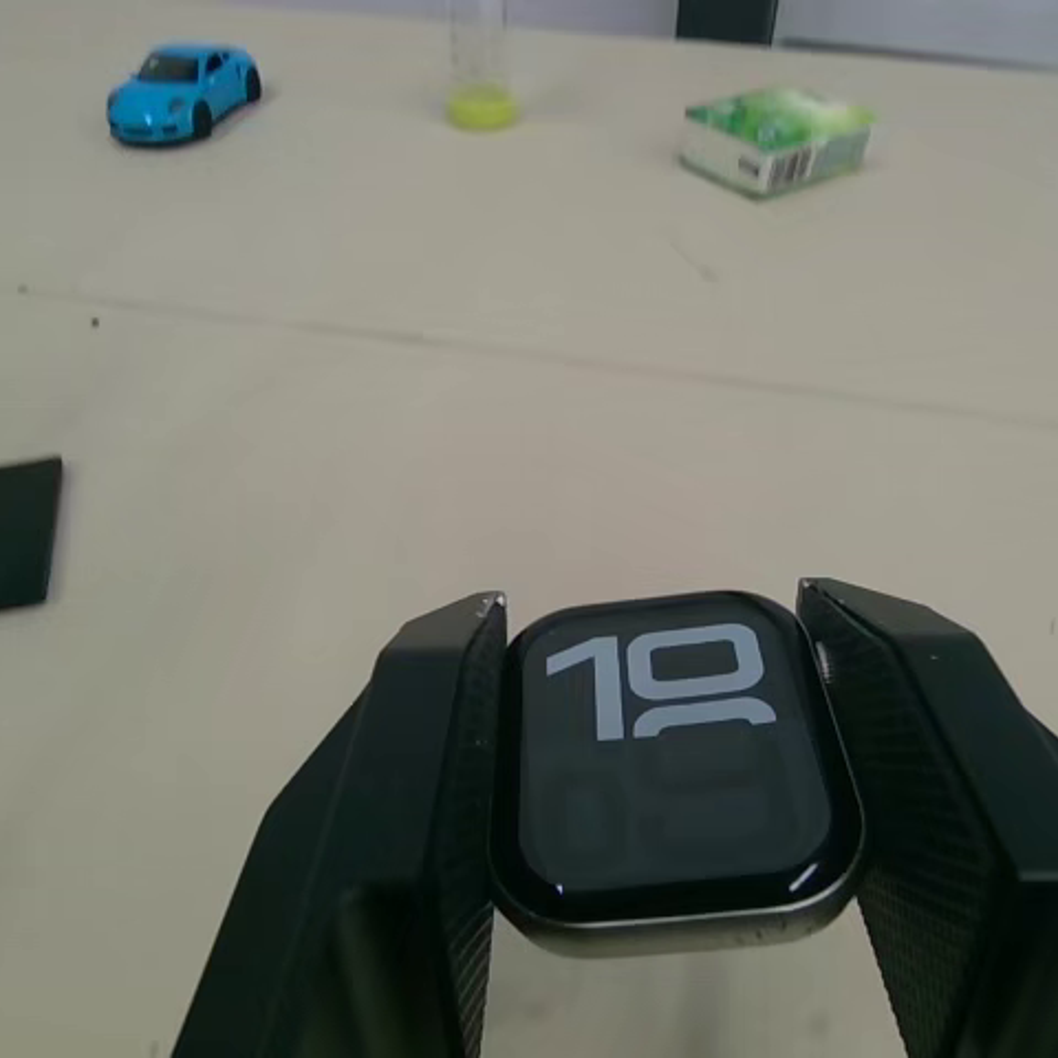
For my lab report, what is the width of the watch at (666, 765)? About 3.3cm.
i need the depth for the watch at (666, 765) About 8.1cm.
